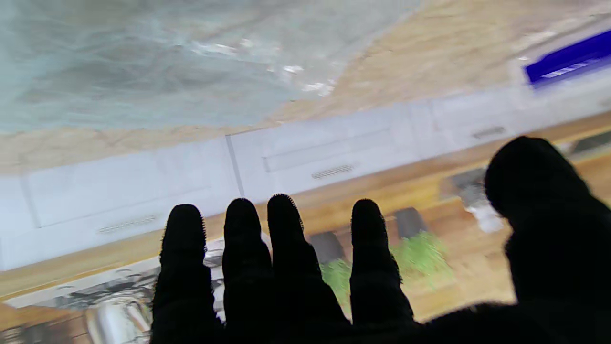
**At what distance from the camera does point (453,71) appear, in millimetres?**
364 millimetres.

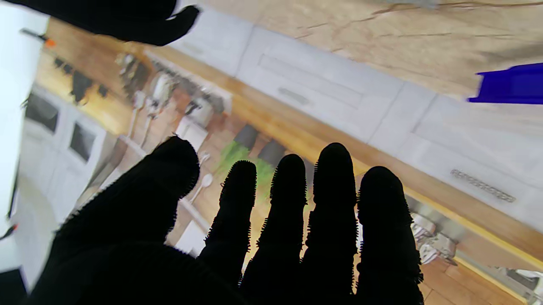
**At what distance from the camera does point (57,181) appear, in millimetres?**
881 millimetres.

